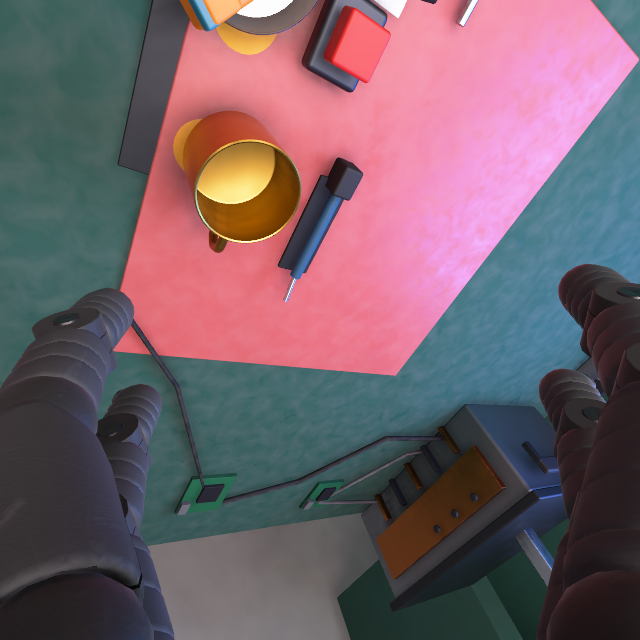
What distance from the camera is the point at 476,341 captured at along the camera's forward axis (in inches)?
45.63

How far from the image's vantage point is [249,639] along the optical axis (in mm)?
2288

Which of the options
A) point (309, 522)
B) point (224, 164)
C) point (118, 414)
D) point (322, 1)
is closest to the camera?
point (118, 414)

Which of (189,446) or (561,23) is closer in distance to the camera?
(561,23)

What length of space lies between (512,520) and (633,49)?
3.795ft

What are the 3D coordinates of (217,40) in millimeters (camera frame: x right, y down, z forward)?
(-124, -339, 492)

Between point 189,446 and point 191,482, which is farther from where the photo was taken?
point 191,482

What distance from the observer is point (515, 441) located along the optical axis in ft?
4.393

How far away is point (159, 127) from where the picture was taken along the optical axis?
0.532m

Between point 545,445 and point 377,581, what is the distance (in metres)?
1.464

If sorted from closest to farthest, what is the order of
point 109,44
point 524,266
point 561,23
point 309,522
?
point 109,44 < point 561,23 < point 524,266 < point 309,522

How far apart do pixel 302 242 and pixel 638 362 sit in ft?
2.186

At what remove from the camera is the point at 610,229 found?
103.2 cm

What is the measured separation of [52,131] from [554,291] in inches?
46.38

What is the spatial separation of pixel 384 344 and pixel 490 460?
60.3cm

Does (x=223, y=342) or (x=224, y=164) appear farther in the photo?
(x=223, y=342)

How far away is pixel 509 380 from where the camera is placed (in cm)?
140.0

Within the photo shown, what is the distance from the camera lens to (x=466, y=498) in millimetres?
1308

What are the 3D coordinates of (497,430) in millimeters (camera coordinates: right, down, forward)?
(587, 366, 1341)

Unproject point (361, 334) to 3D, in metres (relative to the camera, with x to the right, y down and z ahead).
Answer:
(0.097, 0.034, 0.950)

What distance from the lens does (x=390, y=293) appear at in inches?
35.15

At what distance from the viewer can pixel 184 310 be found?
0.732m

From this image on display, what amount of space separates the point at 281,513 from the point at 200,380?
32.52 inches
